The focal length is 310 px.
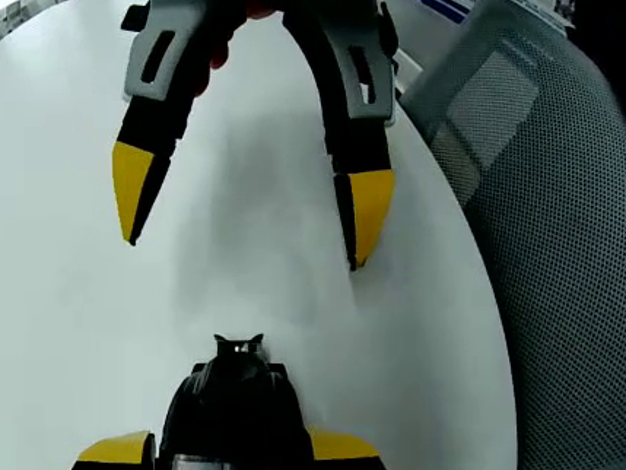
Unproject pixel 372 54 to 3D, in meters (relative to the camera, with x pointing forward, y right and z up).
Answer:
(0.117, 0.030, 0.078)

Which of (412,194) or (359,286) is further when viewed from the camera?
(412,194)

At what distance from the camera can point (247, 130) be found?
257mm

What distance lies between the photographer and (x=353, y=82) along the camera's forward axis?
4.76 inches

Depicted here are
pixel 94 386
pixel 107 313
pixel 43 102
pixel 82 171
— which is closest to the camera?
pixel 94 386

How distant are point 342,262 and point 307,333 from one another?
53 millimetres

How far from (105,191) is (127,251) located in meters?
0.07

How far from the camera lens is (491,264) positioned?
0.25 m

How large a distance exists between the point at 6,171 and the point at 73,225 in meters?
0.15

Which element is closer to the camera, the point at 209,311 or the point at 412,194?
the point at 209,311

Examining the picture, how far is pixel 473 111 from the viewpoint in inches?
11.15

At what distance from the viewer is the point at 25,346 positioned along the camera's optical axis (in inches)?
4.87

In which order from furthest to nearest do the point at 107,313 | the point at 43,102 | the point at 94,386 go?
the point at 43,102
the point at 107,313
the point at 94,386

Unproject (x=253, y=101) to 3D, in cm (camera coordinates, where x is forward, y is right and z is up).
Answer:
(28.6, -5.2, 13.4)

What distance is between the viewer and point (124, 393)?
0.13 metres

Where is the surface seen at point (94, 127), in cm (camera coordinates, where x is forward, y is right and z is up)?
(24.2, -20.8, 11.8)

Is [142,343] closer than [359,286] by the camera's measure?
Yes

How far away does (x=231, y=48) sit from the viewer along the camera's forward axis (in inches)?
14.28

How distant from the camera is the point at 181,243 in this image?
186 mm

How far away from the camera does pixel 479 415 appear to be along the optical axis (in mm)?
160

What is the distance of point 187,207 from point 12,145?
0.875ft

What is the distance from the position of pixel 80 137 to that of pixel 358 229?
275 millimetres

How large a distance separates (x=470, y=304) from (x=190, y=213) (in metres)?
0.21
